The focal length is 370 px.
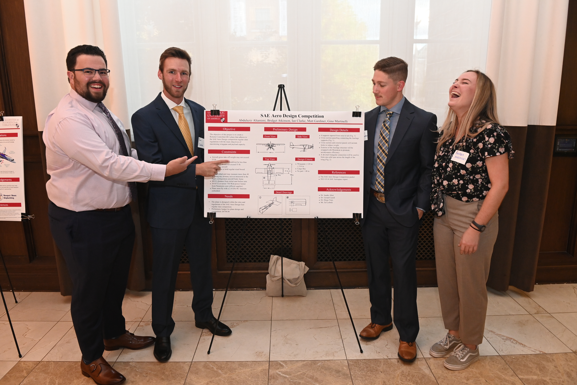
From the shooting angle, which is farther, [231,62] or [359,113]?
[231,62]

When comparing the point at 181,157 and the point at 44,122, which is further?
the point at 44,122

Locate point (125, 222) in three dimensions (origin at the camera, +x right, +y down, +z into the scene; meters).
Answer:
(-0.96, 0.17, 2.17)

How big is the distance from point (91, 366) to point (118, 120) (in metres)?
1.45

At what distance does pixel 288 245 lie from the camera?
3.20 m

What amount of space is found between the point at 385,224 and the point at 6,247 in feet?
10.3

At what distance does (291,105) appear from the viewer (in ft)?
9.55

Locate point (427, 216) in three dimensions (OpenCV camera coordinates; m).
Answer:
(1.18, 0.20, 3.13)

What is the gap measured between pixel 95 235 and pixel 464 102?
2133 mm

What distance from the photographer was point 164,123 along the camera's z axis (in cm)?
217

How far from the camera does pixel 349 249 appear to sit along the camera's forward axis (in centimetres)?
321

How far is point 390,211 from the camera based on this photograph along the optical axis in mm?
2166

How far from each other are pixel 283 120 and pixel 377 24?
1.24 m

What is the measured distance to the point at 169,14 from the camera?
2.75m

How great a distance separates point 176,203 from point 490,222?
1.80 metres

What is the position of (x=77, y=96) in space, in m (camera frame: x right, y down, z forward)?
(-1.15, -0.52, 2.01)

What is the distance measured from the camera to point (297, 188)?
228 centimetres

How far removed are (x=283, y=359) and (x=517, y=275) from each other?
2.04 metres

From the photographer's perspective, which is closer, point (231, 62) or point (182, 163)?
point (182, 163)

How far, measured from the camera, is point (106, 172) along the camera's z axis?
192 cm

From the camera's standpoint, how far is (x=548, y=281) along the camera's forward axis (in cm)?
320
